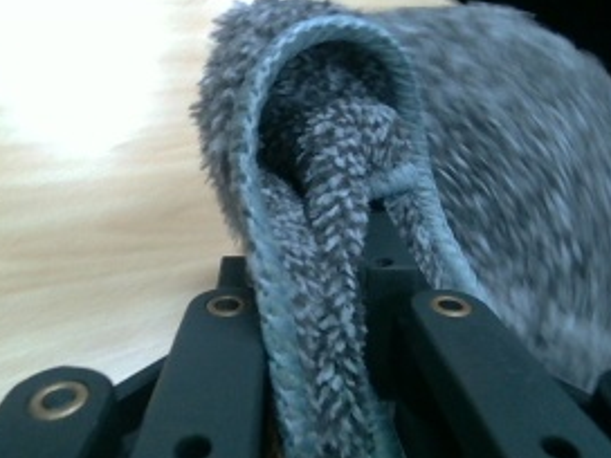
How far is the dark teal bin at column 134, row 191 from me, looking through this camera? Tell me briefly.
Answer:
This photo doesn't show any dark teal bin.
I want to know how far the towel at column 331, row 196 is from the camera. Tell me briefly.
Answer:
About 3.5 inches from the camera.
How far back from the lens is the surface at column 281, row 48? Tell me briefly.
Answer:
3.6 inches.
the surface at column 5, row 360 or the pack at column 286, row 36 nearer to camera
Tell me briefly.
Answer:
I can't see the pack here.
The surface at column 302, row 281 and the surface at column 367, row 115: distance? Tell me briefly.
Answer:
They're about 1.6 inches apart.
